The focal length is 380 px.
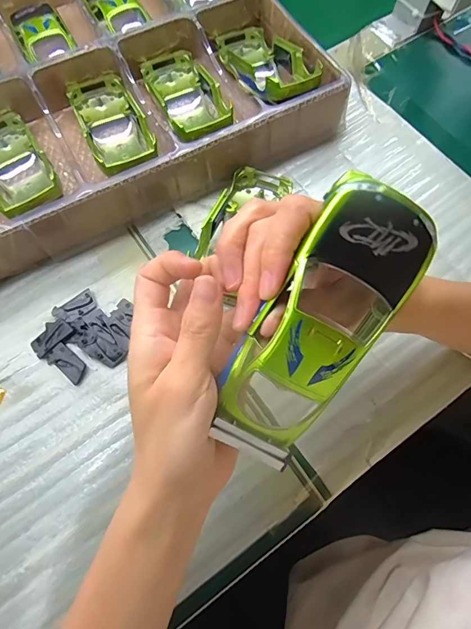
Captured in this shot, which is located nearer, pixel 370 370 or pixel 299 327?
pixel 299 327

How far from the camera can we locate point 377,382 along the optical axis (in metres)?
0.287

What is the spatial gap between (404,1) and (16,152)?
0.436m

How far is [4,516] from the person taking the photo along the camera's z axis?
0.257 metres

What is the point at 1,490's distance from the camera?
0.263 m

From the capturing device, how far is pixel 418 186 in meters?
0.349

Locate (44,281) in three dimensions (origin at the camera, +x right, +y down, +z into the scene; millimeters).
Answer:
(-158, -28, 316)

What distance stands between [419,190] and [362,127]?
8.5 cm

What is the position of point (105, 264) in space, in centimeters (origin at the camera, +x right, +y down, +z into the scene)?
(-10.9, -4.2, 32.3)

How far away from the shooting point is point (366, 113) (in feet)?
1.243

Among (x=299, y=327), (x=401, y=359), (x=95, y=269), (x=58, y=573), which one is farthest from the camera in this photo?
(x=95, y=269)

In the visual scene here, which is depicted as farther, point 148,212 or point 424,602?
point 148,212

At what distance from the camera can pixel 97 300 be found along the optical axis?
30.9cm

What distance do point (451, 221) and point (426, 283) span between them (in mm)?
147

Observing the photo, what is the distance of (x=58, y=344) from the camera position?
29.2 centimetres

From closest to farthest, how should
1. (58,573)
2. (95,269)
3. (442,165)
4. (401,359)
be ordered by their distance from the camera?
(58,573) < (401,359) < (95,269) < (442,165)

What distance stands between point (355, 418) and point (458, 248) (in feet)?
0.569

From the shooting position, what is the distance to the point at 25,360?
0.955ft

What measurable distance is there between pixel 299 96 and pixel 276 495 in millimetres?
318

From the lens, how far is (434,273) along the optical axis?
0.326m

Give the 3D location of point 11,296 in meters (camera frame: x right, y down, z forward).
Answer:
(-0.182, -0.015, 0.311)

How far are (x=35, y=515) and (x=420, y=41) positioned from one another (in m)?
0.579

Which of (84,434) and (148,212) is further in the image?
(148,212)
